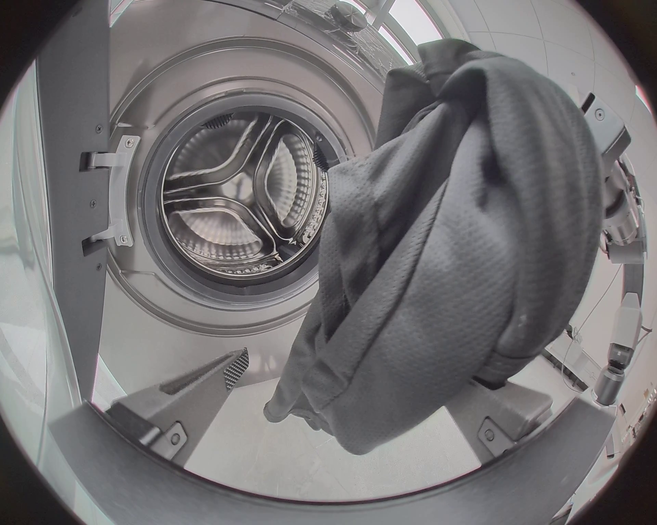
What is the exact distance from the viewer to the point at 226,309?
269mm

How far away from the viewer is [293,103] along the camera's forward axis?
6.94 inches

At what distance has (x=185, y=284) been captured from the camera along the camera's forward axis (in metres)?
0.214

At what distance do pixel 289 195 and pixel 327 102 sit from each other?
351mm

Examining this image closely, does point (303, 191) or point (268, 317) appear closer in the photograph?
point (268, 317)

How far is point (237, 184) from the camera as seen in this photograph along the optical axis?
426 millimetres

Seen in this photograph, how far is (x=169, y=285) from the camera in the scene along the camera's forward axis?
200 mm

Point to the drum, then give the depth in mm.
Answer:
(233, 198), 441 mm

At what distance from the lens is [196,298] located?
23.2 centimetres

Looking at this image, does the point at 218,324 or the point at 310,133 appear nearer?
the point at 310,133

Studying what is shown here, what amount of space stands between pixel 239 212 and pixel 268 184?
0.117 metres

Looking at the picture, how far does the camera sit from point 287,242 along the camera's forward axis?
0.602m

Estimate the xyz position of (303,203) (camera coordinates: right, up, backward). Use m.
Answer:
(-0.079, 0.186, -0.547)

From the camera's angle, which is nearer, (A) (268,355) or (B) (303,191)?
(A) (268,355)

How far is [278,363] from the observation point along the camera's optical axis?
0.412m

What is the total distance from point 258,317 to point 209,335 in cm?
9.5

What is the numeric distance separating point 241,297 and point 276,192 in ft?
1.137

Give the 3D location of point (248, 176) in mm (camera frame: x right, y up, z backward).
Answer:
(-215, 233, -430)
